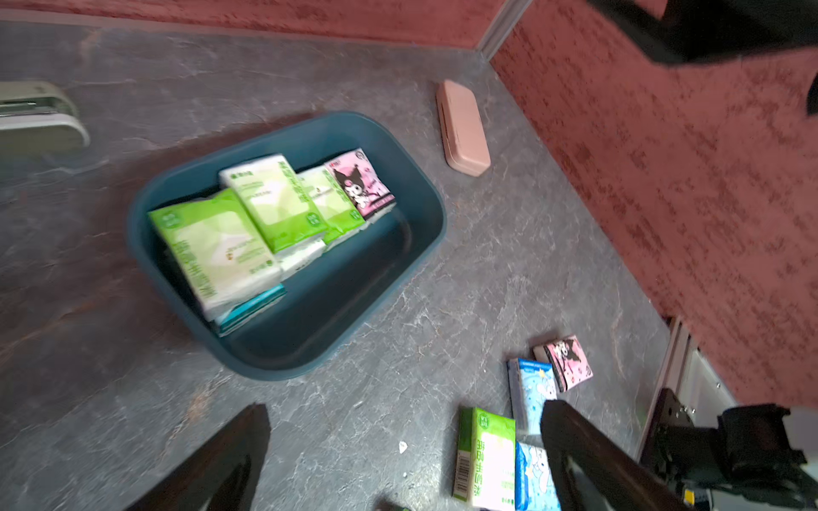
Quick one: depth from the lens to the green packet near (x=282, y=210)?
approx. 231 millimeters
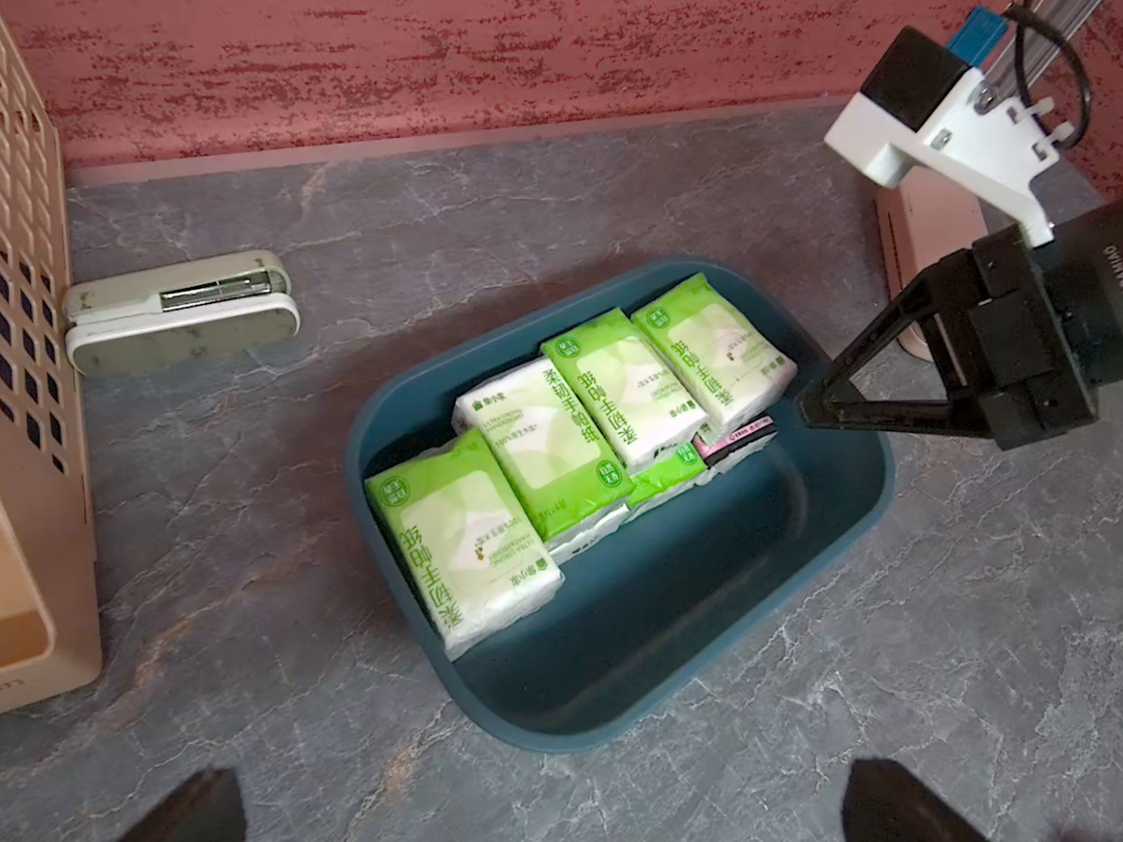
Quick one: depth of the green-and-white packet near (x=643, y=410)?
approx. 303 millimeters
